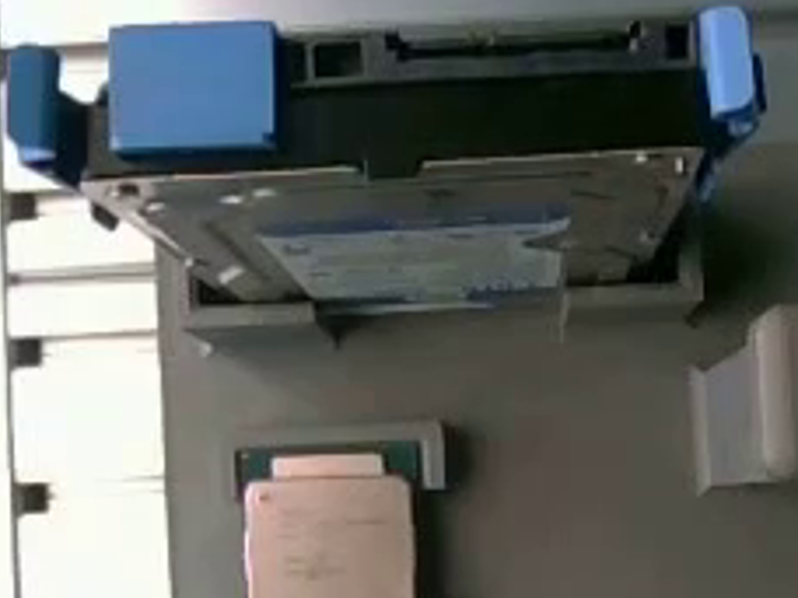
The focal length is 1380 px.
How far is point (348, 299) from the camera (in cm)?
33.7
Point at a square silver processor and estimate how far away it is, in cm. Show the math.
Pixel: (323, 519)
Endpoints: (246, 552), (414, 552)
Apparent size = 414 - 246 = 168 px
Actual size ≈ 4.3 cm
Depth = focal length · actual size / apparent size = 1380 · 4.3 / 168 = 35.3 cm
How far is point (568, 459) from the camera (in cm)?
36.4
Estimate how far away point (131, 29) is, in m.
0.21
